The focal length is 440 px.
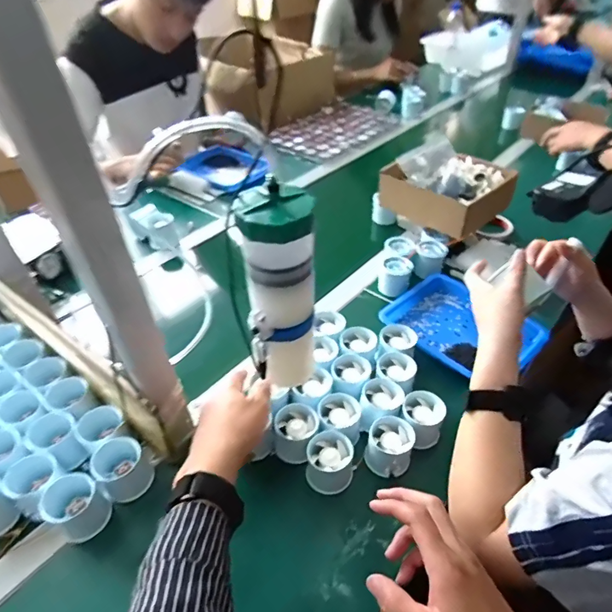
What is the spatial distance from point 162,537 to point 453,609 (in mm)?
221

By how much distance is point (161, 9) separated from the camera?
1066 mm

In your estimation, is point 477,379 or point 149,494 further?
point 149,494

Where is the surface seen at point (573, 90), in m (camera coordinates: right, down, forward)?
(1.267, -1.015, 2.055)

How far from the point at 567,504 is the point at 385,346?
0.309 m

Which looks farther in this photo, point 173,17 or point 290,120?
point 290,120

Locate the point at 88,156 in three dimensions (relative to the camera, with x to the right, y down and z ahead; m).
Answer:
(-0.157, -0.108, 0.333)

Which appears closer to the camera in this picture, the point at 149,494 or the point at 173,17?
the point at 149,494

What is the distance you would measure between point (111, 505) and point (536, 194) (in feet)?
1.946

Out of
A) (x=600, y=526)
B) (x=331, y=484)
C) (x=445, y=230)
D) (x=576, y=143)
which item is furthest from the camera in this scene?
(x=576, y=143)

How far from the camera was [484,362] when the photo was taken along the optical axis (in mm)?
441

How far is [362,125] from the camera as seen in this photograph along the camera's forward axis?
1438 mm

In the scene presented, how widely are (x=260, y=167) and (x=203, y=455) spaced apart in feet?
3.296

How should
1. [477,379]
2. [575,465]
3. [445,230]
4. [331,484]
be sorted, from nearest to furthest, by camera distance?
1. [575,465]
2. [477,379]
3. [331,484]
4. [445,230]

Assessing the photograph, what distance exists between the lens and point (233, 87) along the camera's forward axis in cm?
146.4

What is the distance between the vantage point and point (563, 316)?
0.660 metres

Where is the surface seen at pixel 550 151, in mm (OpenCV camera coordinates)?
(680, -428, 1200)

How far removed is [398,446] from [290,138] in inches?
43.40

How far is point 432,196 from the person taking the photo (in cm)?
77.4

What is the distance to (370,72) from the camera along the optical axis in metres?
1.738

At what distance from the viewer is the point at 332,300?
0.814m

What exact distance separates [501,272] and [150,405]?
1.375 feet

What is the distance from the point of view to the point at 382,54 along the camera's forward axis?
1853 millimetres
